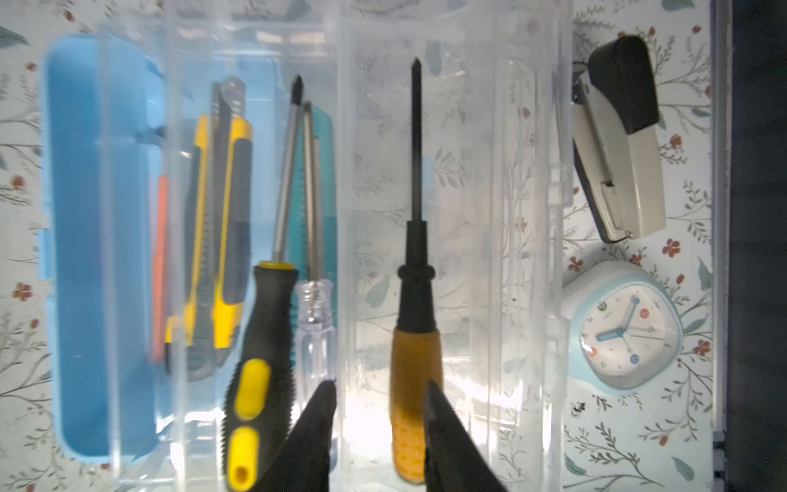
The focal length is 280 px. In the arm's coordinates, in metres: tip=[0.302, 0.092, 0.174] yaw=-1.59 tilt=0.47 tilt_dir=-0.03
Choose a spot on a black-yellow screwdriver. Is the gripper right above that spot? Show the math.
Black-yellow screwdriver: pixel (260, 393)
Spot straight below the gripper: (375, 298)
Offset right in the image ≈ -0.044 m
Offset up in the image ≈ -0.003 m
Image right, in the arm's axes = (cos(yaw), sin(yaw)) = (cos(-1.59), sin(-1.59)) = (-0.019, -1.000)
Image up, in the arm's axes = (-sin(yaw), cos(yaw)) = (1.000, -0.019)
Move = offset right × image right + offset up × image up = -0.044 × (-0.019, -1.000) + (-0.003) × (1.000, -0.019) = (-0.002, 0.044) m
Goal = tip + move = (0.302, 0.092) + (-0.002, 0.044) = (0.300, 0.136) m
Length of the move = √((-0.002)² + 0.044²) = 0.044 m
Lined up (within 0.02 m)? 0.044 ≥ 0.02, so no
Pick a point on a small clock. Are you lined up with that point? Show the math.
Small clock: pixel (619, 310)
Spot straight below the gripper: (375, 298)
Offset right in the image ≈ 0.208 m
Offset up in the image ≈ -0.005 m
Image right, in the arm's axes = (cos(yaw), sin(yaw)) = (cos(-1.59), sin(-1.59)) = (-0.019, -1.000)
Image up, in the arm's axes = (-sin(yaw), cos(yaw)) = (1.000, -0.019)
Move = offset right × image right + offset up × image up = 0.208 × (-0.019, -1.000) + (-0.005) × (1.000, -0.019) = (-0.009, -0.208) m
Goal = tip + move = (0.302, 0.092) + (-0.009, -0.208) = (0.293, -0.116) m
Length of the move = √((-0.009)² + (-0.208)²) = 0.208 m
Lined up (within 0.02 m)? 0.208 ≥ 0.02, so no
